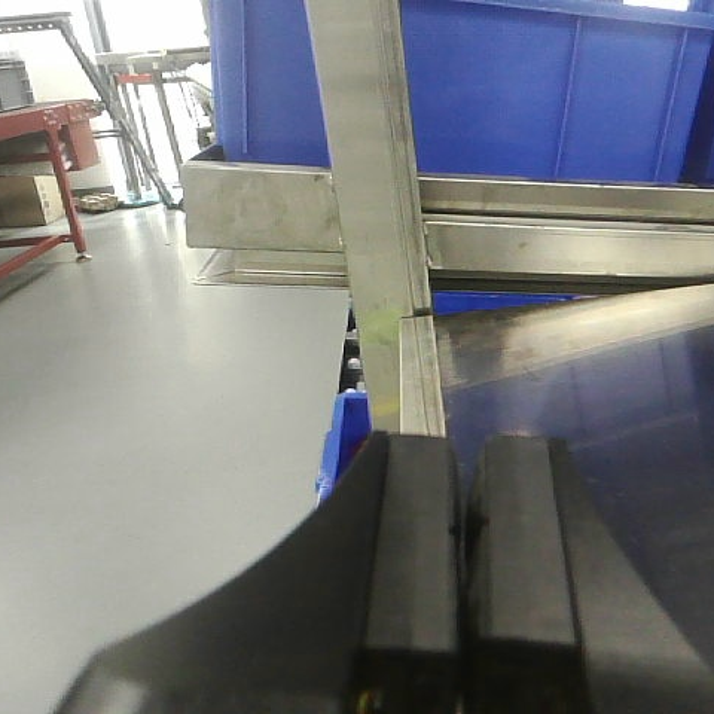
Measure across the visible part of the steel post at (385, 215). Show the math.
Physical size ≈ 6.1 cm
Edge pixels: (339, 222), (420, 211)
Size in pixels = sqrt((420 - 339)^2 + (222 - 211)^2) = 82 px
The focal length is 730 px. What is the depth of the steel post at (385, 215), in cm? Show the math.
Depth = focal length * physical size / size in pixels = 730 * 6.1 / 82 = 54.3 cm
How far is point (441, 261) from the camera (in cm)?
57.7
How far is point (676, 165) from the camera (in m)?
0.705
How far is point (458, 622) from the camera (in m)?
0.077
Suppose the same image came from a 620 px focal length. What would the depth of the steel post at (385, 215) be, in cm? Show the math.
Depth = focal length * physical size / size in pixels = 620 * 6.1 / 82 = 46.1 cm
